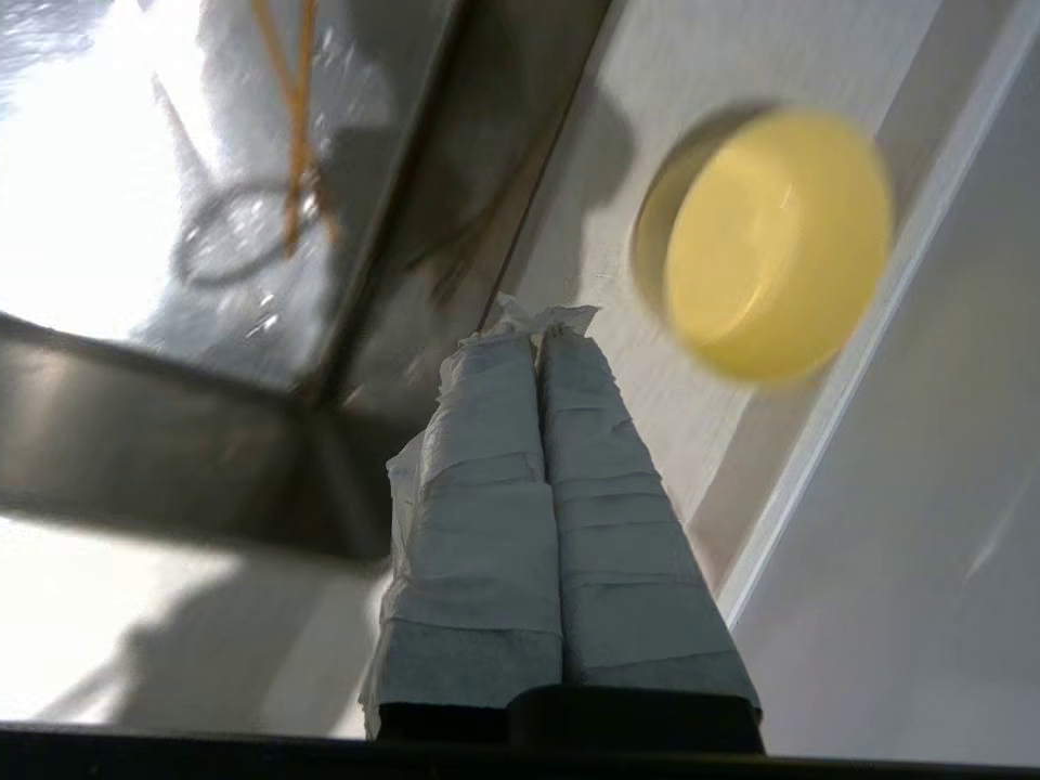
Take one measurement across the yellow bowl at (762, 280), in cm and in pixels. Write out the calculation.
True size ≈ 12.1 cm
Edge pixels: (718, 373), (839, 121)
Size in the image = √((839 − 718)² + (373 − 121)²) = 280 px
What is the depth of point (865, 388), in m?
0.354
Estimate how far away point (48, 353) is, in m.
0.444
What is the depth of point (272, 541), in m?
0.340
